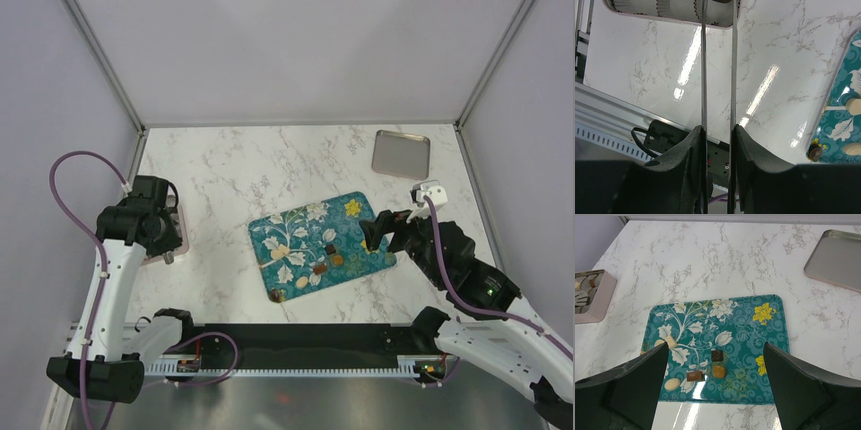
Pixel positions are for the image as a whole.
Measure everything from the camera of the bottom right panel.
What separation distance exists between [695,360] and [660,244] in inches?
19.84

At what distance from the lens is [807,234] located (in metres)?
0.538

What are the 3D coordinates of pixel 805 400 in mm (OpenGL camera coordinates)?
(41, -36, -79)

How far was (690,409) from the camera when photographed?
0.392 meters

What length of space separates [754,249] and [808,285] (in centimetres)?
20.8

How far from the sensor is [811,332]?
0.407 metres

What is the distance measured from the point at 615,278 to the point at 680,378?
0.479 meters

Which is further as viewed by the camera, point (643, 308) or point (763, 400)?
point (643, 308)

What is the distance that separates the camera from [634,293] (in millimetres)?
592

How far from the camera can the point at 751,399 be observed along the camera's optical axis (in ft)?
1.215

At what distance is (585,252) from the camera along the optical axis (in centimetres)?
73.6

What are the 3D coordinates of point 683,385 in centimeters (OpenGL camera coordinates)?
(-8.0, -14.8, -41.5)

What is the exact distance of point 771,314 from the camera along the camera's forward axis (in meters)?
0.443

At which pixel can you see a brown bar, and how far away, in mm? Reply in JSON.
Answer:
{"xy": [694, 375], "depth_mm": 402}

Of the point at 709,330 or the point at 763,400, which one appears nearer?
the point at 763,400

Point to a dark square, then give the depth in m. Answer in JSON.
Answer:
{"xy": [716, 355], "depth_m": 0.414}

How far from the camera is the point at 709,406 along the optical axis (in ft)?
1.267

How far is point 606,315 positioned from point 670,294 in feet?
0.767

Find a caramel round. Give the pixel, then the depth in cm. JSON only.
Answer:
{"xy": [719, 372], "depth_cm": 39.2}
